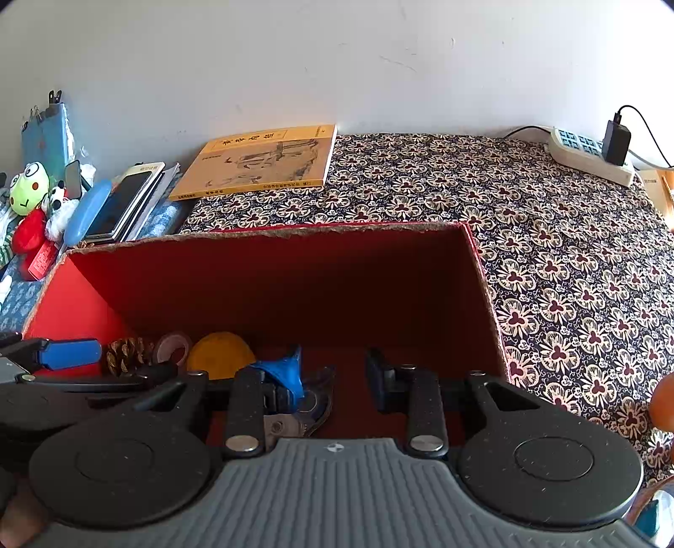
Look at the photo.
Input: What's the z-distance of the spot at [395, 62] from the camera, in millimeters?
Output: The camera is 399 mm from the spot at [395, 62].
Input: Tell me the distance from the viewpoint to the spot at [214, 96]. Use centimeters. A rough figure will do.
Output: About 46 cm from the camera.
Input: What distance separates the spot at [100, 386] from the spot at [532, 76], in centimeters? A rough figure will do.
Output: They're about 62 cm apart.
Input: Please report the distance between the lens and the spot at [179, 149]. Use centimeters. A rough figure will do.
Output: About 54 cm from the camera.
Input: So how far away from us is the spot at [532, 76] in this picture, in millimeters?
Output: Looks like 363 mm.
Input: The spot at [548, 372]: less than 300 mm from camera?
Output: Yes
